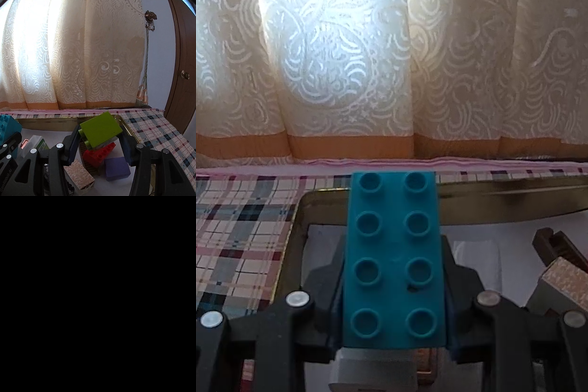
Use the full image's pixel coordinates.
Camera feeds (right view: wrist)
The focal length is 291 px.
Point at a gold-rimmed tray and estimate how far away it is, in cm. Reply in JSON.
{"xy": [520, 190], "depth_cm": 22.4}
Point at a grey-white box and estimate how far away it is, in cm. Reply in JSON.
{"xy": [374, 370], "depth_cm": 9.8}
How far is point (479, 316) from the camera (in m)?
0.072
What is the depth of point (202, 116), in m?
0.292
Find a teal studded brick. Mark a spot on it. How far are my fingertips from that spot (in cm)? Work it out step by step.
Where the fingertips would meet: pixel (392, 246), depth ≈ 13.1 cm
Teal studded brick: pixel (393, 258), depth ≈ 8.7 cm
Forward = object depth − fingertip depth = 8.7 − 13.1 = -4.4 cm
Right of the fingertips ≈ 0.0 cm
Down from the fingertips ≈ -0.8 cm
Distance = √(forward² + right² + down²) = √((-4.4)² + 0.0² + (-0.8)²) = 4.5 cm
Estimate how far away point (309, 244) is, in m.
0.200
